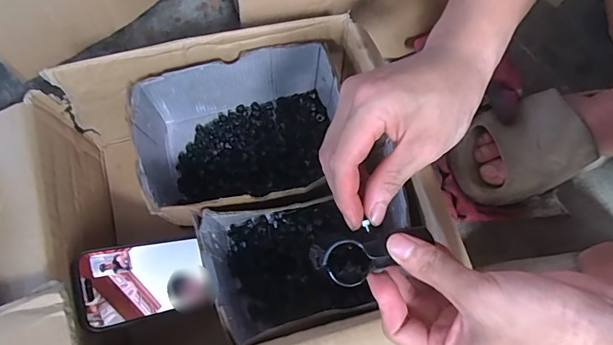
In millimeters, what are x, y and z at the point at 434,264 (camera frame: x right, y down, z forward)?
(79, 56, 254)

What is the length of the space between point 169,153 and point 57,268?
190 mm

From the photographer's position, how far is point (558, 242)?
48.6 cm

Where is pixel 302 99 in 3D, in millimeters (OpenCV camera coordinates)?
(-5, -89, 506)

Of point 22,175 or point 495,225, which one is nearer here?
point 22,175

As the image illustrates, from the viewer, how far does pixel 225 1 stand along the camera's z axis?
60.0 cm

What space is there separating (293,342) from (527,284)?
0.567 feet

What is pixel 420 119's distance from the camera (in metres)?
0.256

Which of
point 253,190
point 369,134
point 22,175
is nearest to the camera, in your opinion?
point 369,134

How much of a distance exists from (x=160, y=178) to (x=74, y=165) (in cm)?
8.8

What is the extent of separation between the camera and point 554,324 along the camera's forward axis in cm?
21.6

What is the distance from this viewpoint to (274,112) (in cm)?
51.4

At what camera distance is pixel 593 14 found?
57.9 centimetres

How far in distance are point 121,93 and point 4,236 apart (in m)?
0.177

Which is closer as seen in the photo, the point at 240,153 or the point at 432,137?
the point at 432,137

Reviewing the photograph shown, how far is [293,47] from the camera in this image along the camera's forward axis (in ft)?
1.418

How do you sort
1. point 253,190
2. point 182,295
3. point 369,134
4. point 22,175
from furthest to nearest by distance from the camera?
point 253,190 > point 182,295 > point 22,175 > point 369,134

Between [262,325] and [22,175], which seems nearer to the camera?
[22,175]

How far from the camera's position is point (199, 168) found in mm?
477

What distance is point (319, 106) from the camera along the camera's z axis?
0.501 metres

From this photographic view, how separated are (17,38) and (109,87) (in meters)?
0.173

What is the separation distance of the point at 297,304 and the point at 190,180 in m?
0.182

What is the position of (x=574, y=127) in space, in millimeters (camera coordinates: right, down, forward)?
(288, -48, 445)
